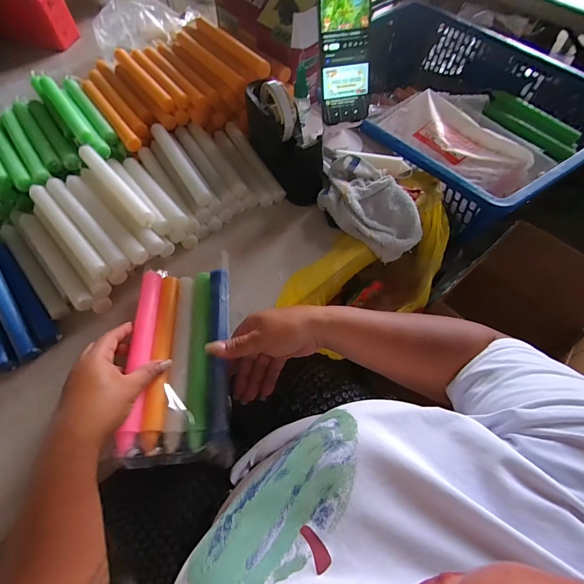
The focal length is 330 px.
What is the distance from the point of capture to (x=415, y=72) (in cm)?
88.8

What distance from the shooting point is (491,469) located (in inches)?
7.66

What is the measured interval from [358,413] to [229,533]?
13.2 centimetres

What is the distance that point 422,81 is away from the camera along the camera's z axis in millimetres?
890

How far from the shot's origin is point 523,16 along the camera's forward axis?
4.581 feet

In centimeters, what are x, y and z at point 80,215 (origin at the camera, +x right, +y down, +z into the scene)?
(-28.2, -10.2, 44.3)

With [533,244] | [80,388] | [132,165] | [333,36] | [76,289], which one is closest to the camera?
[80,388]

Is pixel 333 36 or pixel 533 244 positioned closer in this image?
pixel 333 36

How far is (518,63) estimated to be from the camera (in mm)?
721

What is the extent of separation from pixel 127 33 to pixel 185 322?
2.176ft

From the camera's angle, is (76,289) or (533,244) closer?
(76,289)

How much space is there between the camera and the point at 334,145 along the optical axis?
602mm

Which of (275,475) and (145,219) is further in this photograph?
(145,219)

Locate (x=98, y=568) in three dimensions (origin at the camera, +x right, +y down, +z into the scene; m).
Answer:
(-0.158, 0.226, 0.271)

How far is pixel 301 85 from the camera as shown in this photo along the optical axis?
49.2 cm

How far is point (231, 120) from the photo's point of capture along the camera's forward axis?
0.602 meters

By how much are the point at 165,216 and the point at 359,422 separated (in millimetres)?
350

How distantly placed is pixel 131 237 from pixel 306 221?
0.243m

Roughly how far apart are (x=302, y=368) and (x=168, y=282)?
242 mm

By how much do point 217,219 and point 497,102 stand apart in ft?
2.321

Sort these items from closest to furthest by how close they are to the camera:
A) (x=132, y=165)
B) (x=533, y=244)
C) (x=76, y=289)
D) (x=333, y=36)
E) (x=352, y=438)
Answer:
(x=352, y=438), (x=76, y=289), (x=333, y=36), (x=132, y=165), (x=533, y=244)

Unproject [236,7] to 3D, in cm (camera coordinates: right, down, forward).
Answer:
(-10.5, -53.9, 62.9)

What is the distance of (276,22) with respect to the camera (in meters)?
0.573
